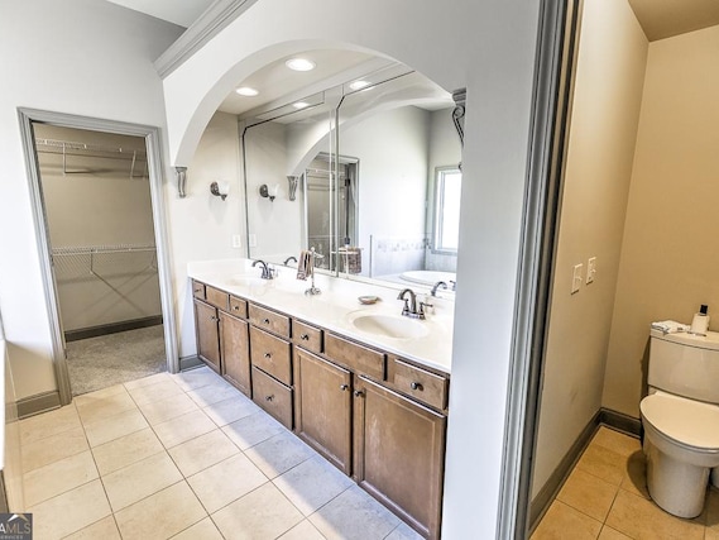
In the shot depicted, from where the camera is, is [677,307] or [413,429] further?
[677,307]

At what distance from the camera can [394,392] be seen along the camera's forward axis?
5.00ft

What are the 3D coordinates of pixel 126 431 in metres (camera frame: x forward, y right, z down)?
(2.34, -1.52, 1.06)

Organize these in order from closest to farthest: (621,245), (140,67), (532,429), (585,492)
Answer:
(532,429) < (585,492) < (621,245) < (140,67)

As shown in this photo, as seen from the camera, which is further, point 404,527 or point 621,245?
point 621,245

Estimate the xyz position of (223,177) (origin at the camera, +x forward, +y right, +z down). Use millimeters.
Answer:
(3268, -1243, -838)

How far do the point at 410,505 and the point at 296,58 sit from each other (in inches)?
94.5

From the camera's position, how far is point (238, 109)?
125 inches

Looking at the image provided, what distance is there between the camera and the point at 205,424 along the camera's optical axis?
243cm

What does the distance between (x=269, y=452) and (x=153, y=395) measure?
1.28 meters

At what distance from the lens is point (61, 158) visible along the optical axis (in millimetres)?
3678

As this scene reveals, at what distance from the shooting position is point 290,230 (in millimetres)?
3059

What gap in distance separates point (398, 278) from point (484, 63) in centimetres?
137

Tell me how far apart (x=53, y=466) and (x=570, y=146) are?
119 inches

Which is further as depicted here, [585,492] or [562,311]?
[585,492]

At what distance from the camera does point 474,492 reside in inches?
50.1

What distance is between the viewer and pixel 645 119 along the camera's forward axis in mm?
2098

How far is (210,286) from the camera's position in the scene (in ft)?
9.47

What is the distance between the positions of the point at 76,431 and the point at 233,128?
264 cm

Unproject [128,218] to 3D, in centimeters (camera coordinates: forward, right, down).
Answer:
(418, -270, -60)

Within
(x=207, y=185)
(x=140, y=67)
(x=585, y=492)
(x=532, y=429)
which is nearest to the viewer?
(x=532, y=429)

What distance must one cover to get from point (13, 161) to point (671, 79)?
3.97 meters

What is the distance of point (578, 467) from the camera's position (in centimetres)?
204
